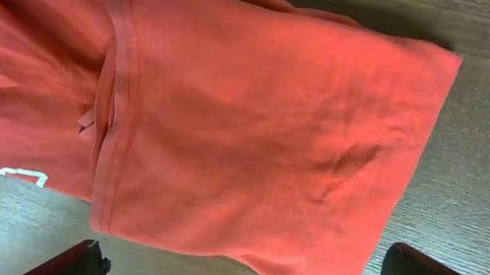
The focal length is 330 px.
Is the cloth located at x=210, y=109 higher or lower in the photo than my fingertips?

The cloth located at x=210, y=109 is higher in the photo.

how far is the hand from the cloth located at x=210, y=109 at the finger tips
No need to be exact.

Something like 5 in.

